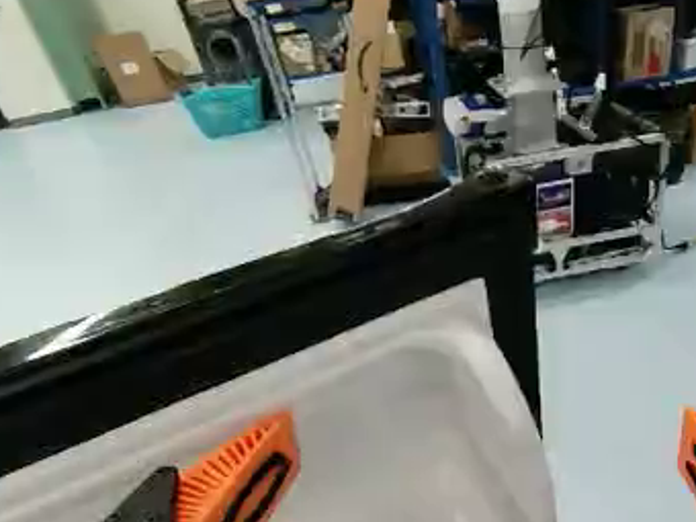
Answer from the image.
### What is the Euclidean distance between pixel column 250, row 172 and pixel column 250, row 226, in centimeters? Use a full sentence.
The real-world distance between pixel column 250, row 172 and pixel column 250, row 226 is approximately 87.6 cm.

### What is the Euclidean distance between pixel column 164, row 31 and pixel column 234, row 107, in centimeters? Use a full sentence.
The real-world distance between pixel column 164, row 31 and pixel column 234, row 107 is approximately 293.6 cm.

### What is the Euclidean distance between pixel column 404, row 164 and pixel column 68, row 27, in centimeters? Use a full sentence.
The real-world distance between pixel column 404, row 164 and pixel column 68, row 27 is approximately 514.6 cm.

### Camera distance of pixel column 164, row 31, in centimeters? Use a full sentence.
Pixel column 164, row 31 is at a depth of 642.8 cm.

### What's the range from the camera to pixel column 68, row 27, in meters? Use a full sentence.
The distance between the lens and pixel column 68, row 27 is 6.087 m.

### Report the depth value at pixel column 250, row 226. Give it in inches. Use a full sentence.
From the lens, pixel column 250, row 226 is about 97.6 in away.

